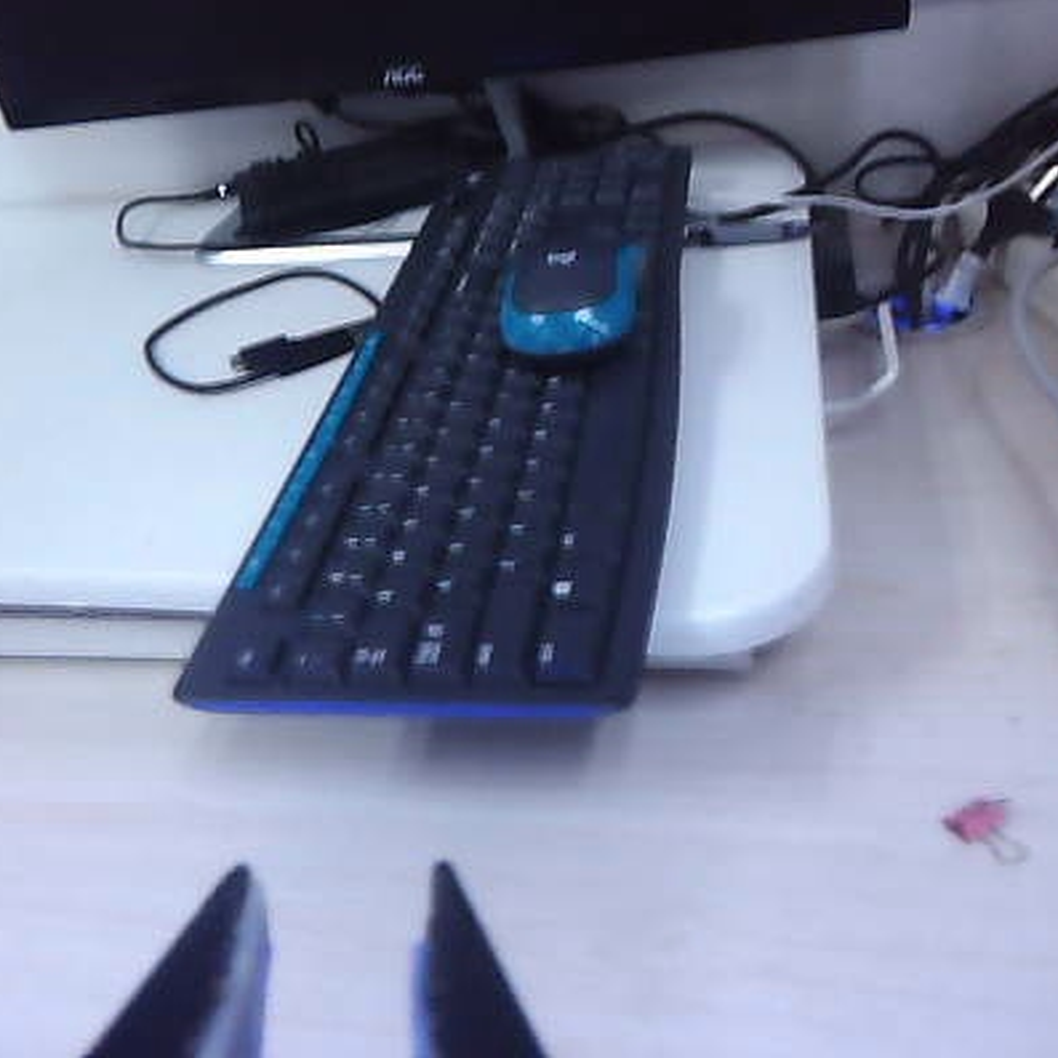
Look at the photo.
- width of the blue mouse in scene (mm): 53
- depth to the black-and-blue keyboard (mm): 397
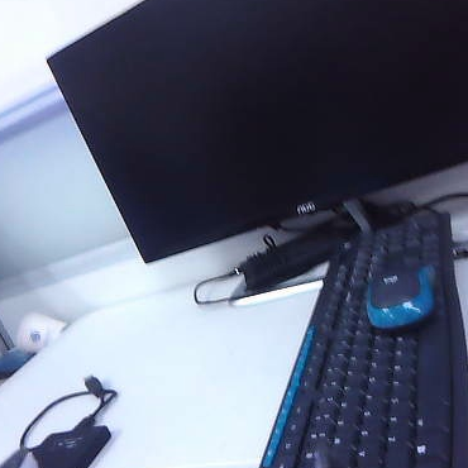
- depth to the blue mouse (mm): 479
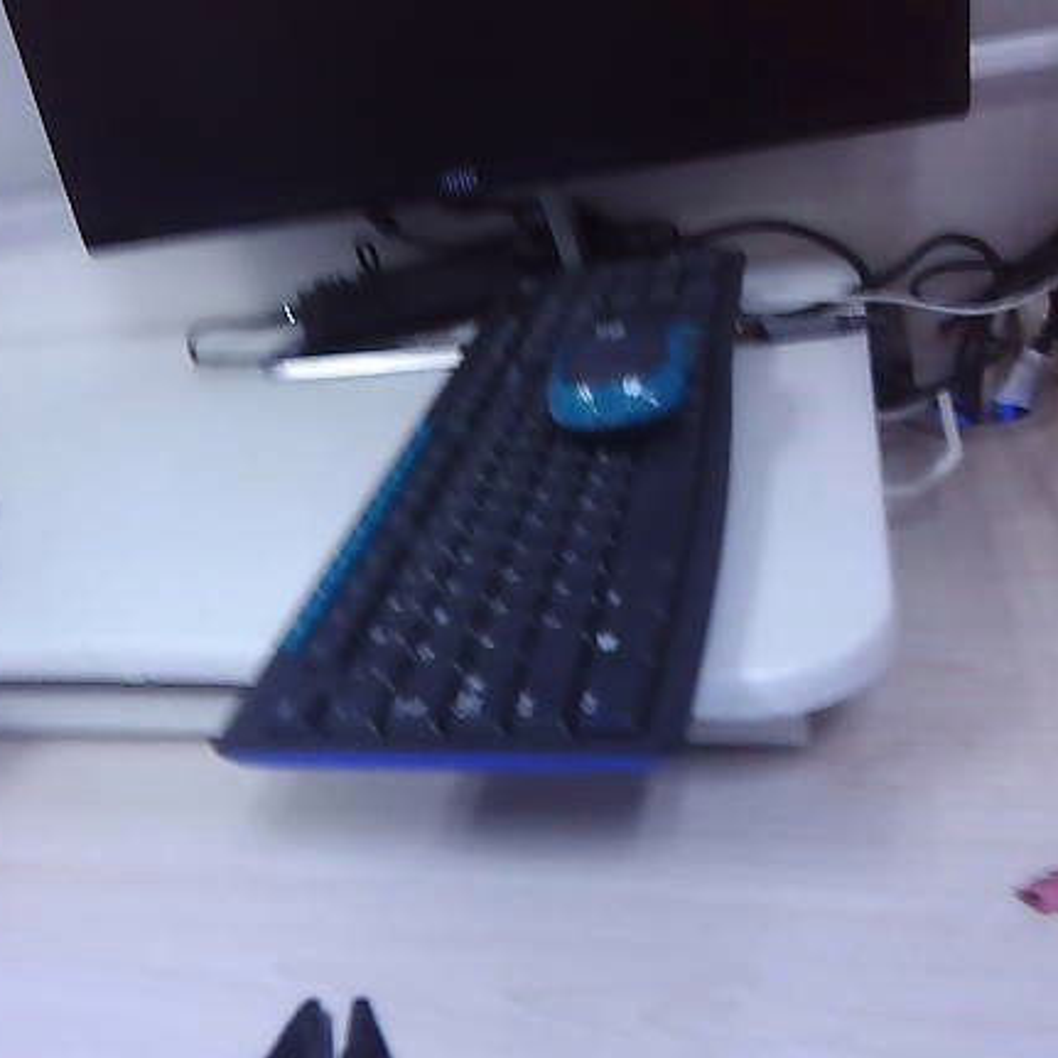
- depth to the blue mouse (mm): 433
